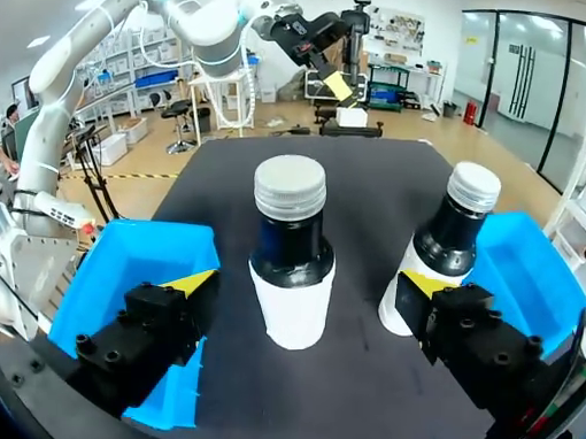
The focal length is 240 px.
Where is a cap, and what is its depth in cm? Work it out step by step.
Pixel: (288, 179)
Opposite edges: (254, 187), (325, 187)
Apparent size = 325 − 254 = 71 px
Real size ≈ 3.7 cm
Depth = focal length × real size / apparent size = 240 × 3.7 / 71 = 12.5 cm
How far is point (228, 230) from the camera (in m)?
0.356
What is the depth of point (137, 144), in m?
2.307
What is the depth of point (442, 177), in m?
0.535
